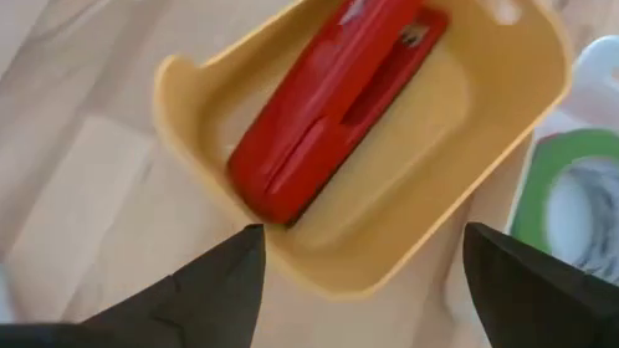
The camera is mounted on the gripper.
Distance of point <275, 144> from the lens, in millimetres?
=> 208 millimetres.
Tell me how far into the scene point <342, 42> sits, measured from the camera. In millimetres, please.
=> 211 millimetres.
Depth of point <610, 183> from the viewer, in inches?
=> 10.4 inches.
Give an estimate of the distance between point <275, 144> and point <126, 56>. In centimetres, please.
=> 12.0 centimetres.
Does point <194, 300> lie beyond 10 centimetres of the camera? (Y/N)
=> N.
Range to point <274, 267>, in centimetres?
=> 25.3 centimetres.
